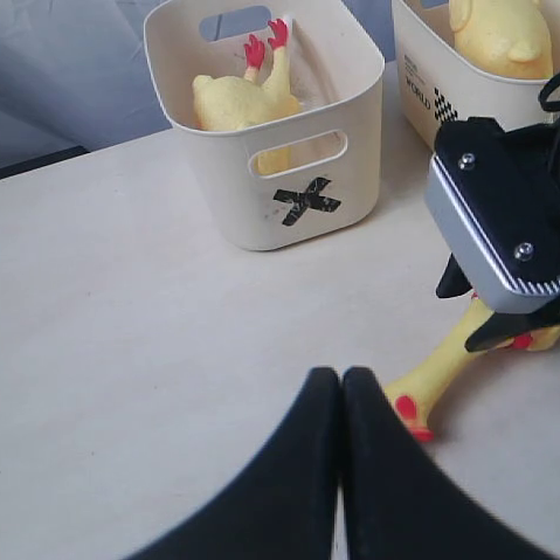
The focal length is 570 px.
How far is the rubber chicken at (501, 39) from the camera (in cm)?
49.8
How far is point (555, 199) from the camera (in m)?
0.243
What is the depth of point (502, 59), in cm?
50.2
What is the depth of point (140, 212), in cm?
57.9
